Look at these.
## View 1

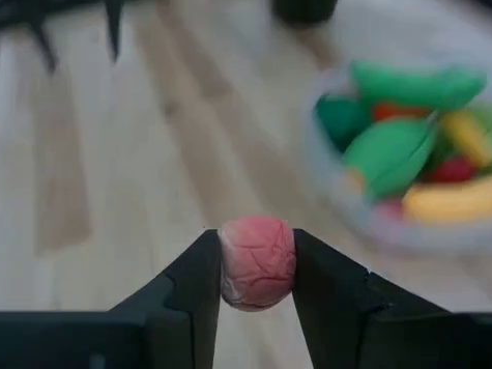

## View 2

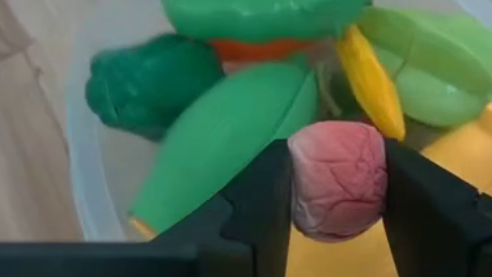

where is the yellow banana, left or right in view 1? right
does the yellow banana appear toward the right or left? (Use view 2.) right
